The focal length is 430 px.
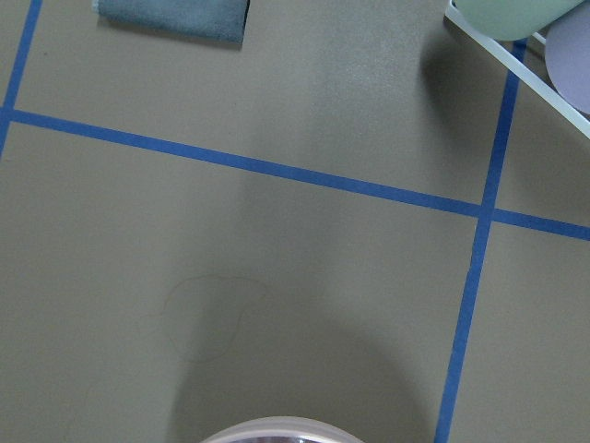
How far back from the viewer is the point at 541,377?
31.4cm

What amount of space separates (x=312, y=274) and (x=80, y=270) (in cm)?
18.7

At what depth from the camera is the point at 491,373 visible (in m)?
0.317

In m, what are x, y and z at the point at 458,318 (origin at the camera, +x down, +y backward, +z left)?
(0.074, -0.321, -0.122)

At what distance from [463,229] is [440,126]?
0.081 meters

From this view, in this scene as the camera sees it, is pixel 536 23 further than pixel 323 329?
No

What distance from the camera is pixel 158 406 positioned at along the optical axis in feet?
1.092

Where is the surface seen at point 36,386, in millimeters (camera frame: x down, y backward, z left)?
(133, -341, 208)

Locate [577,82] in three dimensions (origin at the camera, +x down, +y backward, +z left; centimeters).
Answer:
(-8.2, -25.3, -16.8)

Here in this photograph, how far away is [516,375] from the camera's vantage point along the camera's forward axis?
1.034 feet

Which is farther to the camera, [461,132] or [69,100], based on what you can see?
[69,100]

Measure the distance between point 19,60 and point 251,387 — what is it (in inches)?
13.06

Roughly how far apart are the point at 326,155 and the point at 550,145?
0.170 meters

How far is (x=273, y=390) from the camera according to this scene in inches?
12.88

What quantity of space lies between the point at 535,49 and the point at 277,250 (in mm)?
253

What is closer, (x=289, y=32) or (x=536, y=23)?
(x=536, y=23)

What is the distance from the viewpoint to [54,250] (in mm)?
346

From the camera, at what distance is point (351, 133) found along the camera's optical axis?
1.099 ft

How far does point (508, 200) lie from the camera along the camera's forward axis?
323mm

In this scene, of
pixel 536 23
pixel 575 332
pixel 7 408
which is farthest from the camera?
pixel 7 408

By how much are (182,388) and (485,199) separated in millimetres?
275

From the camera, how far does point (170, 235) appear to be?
1.116ft

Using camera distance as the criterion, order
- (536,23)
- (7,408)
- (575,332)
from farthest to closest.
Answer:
(7,408)
(575,332)
(536,23)
